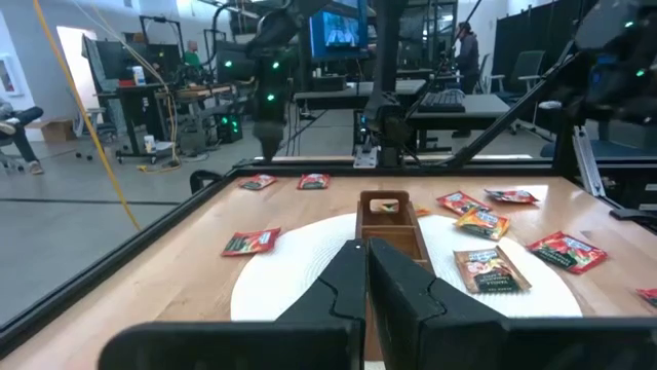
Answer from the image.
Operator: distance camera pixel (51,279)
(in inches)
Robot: Estimated at 73.7 inches.
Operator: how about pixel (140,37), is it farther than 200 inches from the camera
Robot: no
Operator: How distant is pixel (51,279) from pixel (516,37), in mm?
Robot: Straight line: 5540 millimetres.
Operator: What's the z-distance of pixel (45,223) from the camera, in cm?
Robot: The depth is 258.6 centimetres.
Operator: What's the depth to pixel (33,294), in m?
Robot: It's roughly 1.749 metres from the lens.
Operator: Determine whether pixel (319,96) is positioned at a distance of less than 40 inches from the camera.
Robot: no
